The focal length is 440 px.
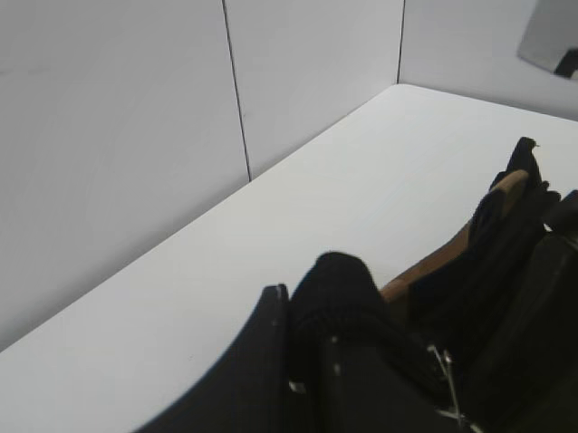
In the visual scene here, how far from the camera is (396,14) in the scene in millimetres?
750

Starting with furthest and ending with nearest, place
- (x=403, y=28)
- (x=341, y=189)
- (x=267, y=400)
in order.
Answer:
(x=403, y=28) > (x=341, y=189) > (x=267, y=400)

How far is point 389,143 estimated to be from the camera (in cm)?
65.8

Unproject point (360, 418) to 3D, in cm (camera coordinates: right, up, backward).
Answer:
(1.0, -2.9, -6.5)

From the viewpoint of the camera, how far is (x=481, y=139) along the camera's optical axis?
646mm

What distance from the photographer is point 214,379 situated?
0.250 feet

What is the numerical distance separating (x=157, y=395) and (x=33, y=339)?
0.141 meters

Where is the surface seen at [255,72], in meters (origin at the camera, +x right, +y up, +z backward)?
(-0.041, 0.181, -0.553)

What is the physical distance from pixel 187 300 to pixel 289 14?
0.374 metres

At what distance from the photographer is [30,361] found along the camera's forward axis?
1.292 ft

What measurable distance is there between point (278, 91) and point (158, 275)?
0.290m

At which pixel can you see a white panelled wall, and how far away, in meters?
(136, 136), 0.456 meters

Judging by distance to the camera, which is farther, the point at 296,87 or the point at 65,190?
the point at 296,87

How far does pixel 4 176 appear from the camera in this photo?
375 millimetres

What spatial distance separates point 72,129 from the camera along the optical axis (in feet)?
1.322

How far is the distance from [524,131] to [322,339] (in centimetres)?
67.7

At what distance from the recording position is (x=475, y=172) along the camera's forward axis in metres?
0.581

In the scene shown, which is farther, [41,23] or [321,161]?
[321,161]
